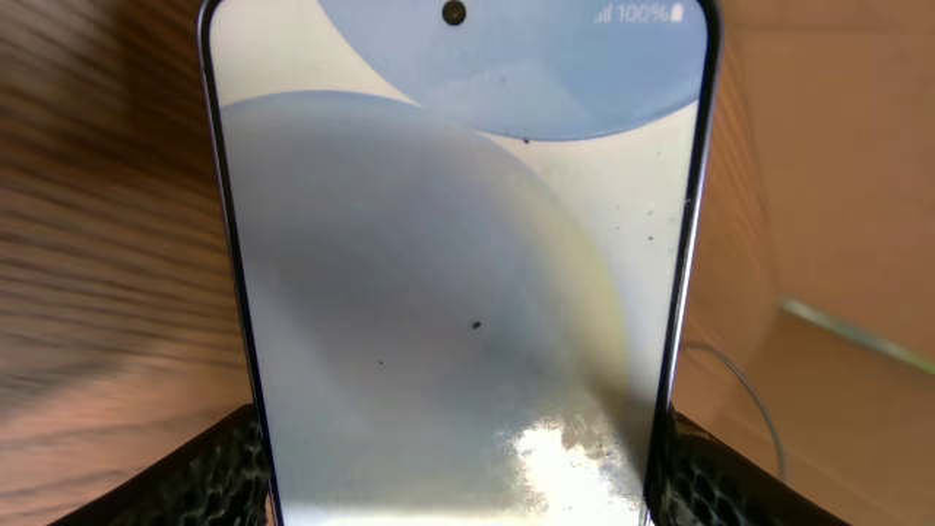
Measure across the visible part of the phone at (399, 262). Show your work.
True size ≈ 7.2 cm
Endpoints: (233, 262), (688, 262)
Size in pixels = 688 - 233 = 455 px
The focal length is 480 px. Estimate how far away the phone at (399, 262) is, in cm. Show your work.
Distance = focal length × true size / size in pixels = 480 × 7.2 / 455 = 7.6 cm
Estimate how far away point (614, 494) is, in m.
0.087
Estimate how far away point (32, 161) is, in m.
0.095
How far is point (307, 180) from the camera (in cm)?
7.2
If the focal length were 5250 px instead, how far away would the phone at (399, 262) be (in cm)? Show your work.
Distance = focal length × true size / size in pixels = 5250 × 7.2 / 455 = 83.1 cm
